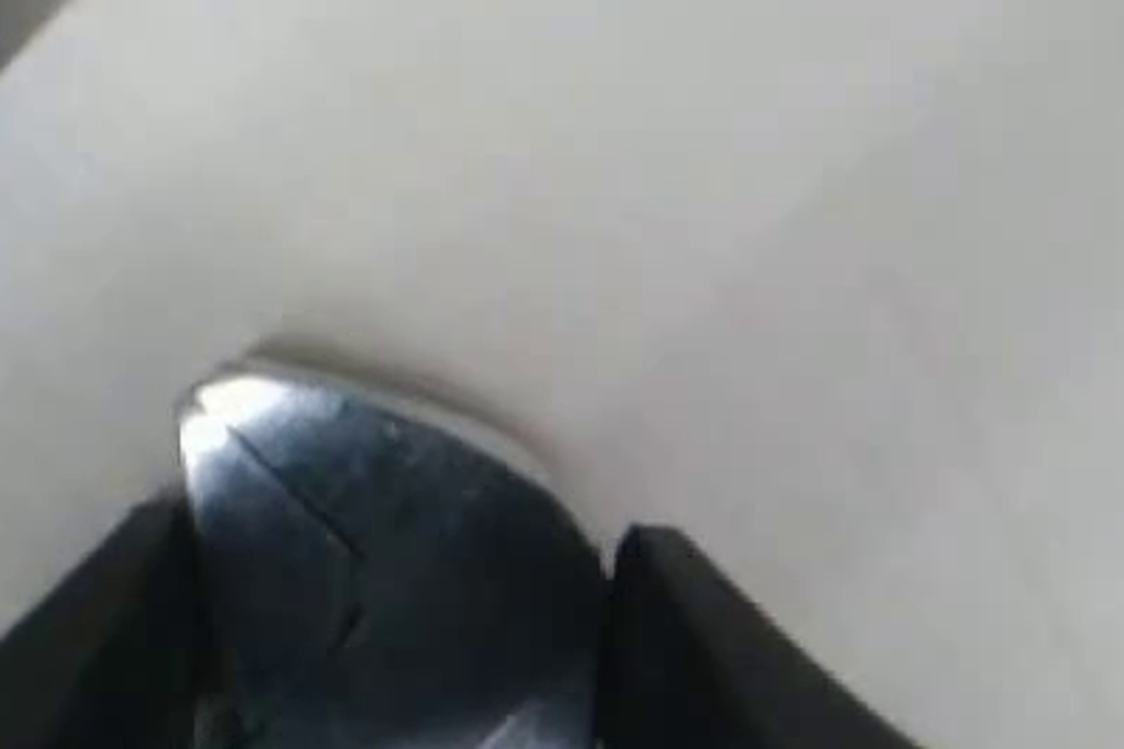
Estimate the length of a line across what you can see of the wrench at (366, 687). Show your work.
Physical size: about 3.2 cm
Endpoints: (206, 678), (594, 700)
Apparent size = sqrt((594 - 206)^2 + (700 - 678)^2) = 389 px
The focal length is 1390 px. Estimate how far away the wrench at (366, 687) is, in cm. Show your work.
Depth = focal length * physical size / apparent size = 1390 * 3.2 / 389 = 11.4 cm
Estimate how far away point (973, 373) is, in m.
0.118
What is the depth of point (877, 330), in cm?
11.7
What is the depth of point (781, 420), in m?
0.118
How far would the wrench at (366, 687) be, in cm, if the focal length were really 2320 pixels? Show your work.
Depth = focal length * physical size / apparent size = 2320 * 3.2 / 389 = 19.1 cm
